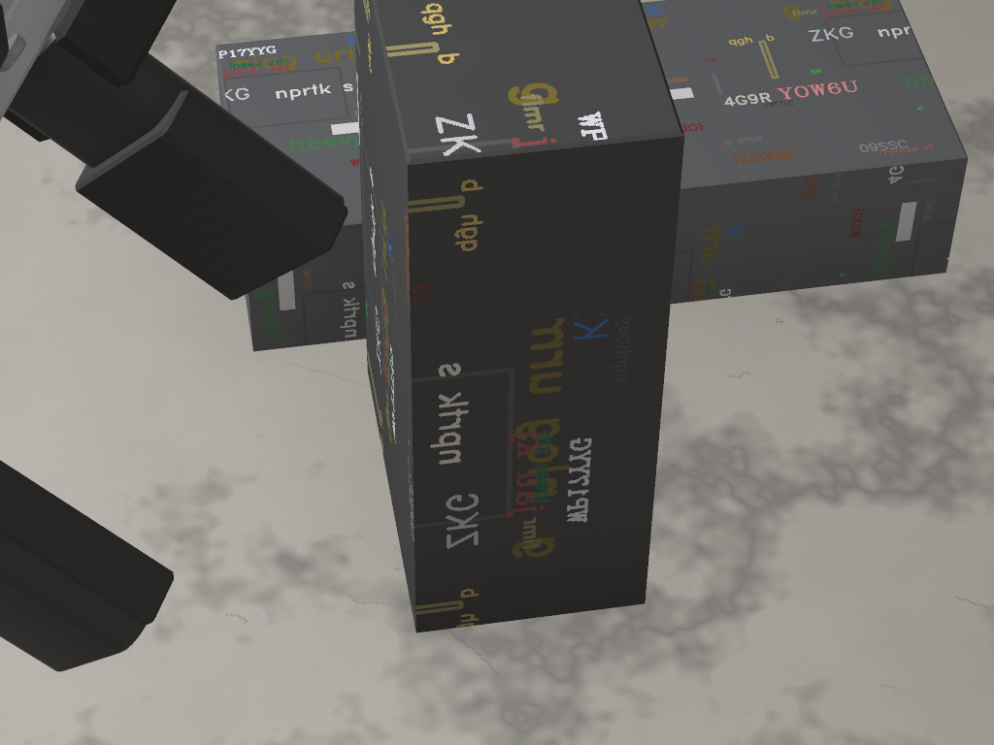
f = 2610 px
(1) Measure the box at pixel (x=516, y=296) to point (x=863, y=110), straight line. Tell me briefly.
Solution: About 19.6 cm.
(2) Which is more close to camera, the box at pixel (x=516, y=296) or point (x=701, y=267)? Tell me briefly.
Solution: Going with the box at pixel (x=516, y=296).
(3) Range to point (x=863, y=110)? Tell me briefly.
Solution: 75.1 cm.
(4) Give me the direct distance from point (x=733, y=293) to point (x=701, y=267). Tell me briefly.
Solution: About 1.6 cm.
